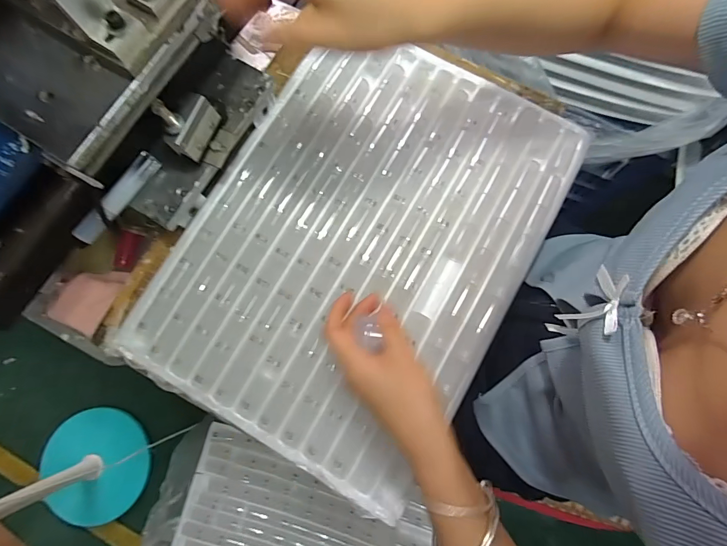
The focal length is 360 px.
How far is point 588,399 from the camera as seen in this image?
0.229m

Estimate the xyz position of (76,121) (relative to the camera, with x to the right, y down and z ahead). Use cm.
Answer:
(-21.4, -11.3, 27.1)

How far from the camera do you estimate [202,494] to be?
0.639 meters

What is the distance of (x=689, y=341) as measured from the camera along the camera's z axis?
19.9cm

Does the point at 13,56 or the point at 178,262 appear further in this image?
the point at 178,262

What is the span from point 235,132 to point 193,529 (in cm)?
66.4

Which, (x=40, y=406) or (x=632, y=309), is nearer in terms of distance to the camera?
(x=632, y=309)

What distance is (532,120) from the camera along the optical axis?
41.3 cm

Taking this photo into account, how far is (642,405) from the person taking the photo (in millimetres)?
186

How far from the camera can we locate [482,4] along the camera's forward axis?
25.6 centimetres

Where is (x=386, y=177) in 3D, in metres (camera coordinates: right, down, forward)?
(0.026, -0.105, 0.399)

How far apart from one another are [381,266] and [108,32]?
0.288 metres

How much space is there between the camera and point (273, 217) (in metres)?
0.392

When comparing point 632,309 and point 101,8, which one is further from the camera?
point 101,8

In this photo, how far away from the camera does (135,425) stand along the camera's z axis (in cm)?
96.6

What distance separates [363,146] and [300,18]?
0.184 m

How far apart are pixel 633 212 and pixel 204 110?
0.938 metres

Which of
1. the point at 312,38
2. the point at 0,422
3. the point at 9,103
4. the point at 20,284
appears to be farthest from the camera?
the point at 0,422

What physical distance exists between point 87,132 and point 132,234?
0.674 feet

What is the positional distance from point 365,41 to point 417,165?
0.171m

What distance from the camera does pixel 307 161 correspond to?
1.329 ft

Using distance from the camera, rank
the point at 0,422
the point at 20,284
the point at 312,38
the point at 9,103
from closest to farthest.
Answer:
1. the point at 312,38
2. the point at 9,103
3. the point at 20,284
4. the point at 0,422

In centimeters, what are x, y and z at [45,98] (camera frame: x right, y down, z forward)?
(-24.1, -13.2, 27.5)
